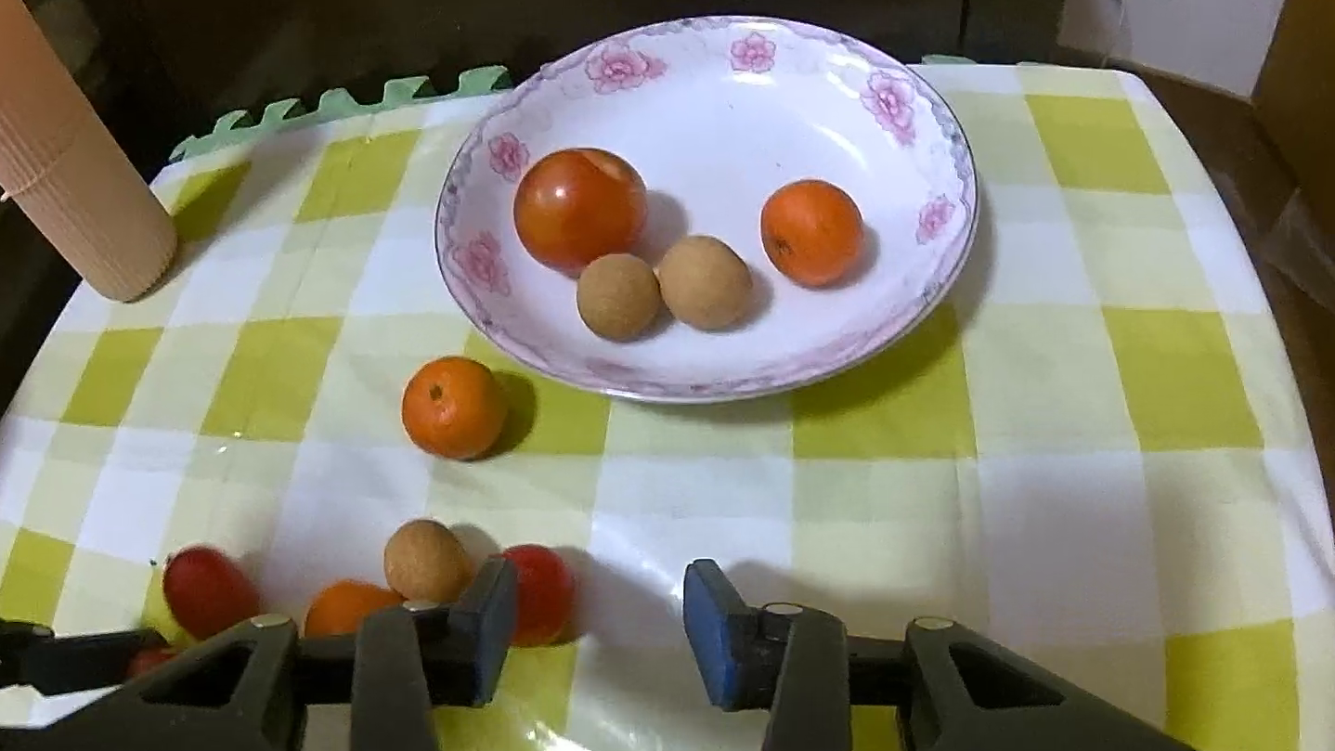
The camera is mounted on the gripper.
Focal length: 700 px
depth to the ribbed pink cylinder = 0.238 m
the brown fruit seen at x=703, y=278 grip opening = 0.030 m
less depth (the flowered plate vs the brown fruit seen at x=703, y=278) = the brown fruit
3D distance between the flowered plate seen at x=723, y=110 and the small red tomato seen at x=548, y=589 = 0.201 m
